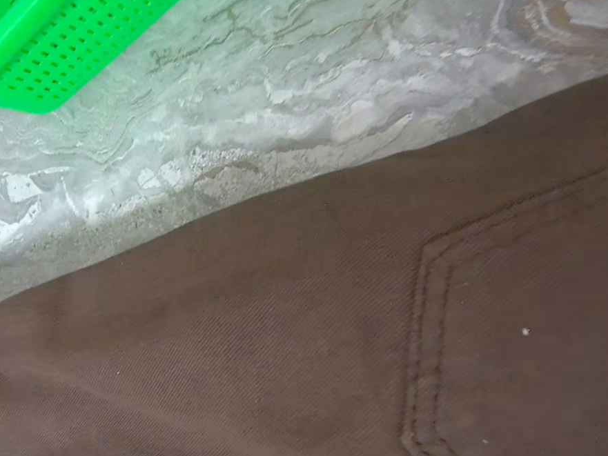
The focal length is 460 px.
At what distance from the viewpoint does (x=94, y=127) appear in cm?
29.1

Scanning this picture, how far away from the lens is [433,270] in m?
0.208

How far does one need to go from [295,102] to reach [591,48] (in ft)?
0.411

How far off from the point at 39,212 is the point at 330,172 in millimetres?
201

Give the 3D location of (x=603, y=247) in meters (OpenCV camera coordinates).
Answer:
(0.103, 0.008, 0.196)

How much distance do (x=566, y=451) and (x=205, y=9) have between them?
0.264m

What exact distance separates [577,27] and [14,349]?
317 mm

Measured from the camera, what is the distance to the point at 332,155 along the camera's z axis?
250 millimetres

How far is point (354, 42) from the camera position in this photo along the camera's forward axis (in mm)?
256

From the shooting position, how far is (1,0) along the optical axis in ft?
1.049

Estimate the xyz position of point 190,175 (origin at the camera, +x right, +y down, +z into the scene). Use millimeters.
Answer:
(-69, -29, 269)

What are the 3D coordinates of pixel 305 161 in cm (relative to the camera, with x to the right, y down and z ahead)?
(-0.2, -3.2, 25.3)

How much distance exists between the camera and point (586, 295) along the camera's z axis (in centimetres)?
18.9

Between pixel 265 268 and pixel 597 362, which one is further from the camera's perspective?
pixel 265 268

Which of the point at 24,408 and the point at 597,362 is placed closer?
the point at 597,362

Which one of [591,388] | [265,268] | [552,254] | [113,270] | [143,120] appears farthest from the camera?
[143,120]

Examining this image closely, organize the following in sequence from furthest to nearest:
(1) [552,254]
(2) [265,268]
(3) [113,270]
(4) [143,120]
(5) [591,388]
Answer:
1. (4) [143,120]
2. (3) [113,270]
3. (2) [265,268]
4. (1) [552,254]
5. (5) [591,388]

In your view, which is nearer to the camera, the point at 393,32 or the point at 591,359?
the point at 591,359

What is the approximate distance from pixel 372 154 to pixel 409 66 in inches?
1.68

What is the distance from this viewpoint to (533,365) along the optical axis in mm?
183

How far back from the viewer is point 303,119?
25.7cm

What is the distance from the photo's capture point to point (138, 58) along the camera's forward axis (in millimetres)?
289

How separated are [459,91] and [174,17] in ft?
0.554
